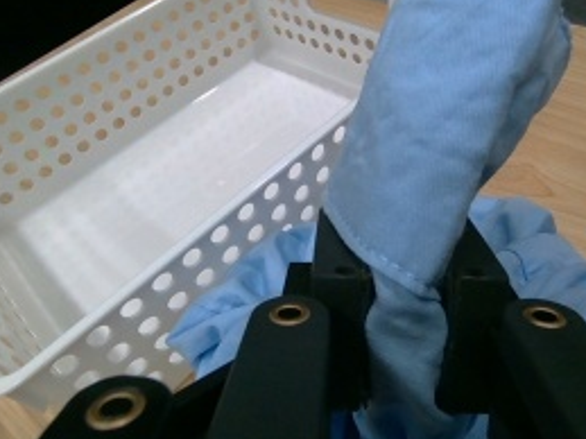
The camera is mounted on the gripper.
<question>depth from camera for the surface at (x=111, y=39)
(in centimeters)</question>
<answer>About 34.3 cm</answer>
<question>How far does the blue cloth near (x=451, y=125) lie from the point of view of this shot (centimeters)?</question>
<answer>About 7.2 cm</answer>
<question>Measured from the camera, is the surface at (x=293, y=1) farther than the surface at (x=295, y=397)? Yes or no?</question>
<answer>Yes</answer>
